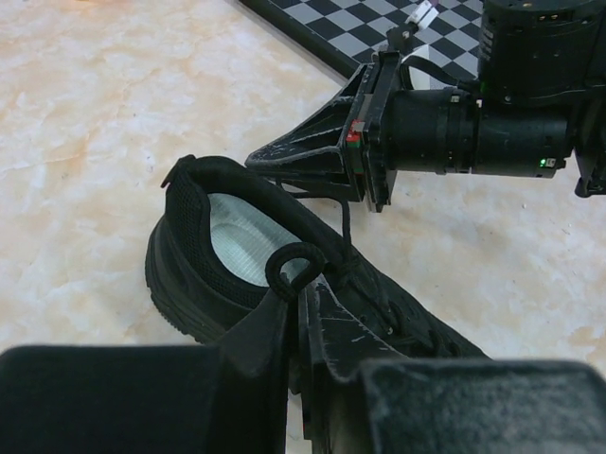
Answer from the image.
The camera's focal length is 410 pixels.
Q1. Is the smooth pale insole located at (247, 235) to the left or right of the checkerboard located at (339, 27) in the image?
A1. Left

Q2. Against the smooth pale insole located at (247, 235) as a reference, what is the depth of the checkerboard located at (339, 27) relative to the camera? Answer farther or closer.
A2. Farther

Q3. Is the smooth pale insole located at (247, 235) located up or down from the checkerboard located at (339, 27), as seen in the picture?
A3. Down

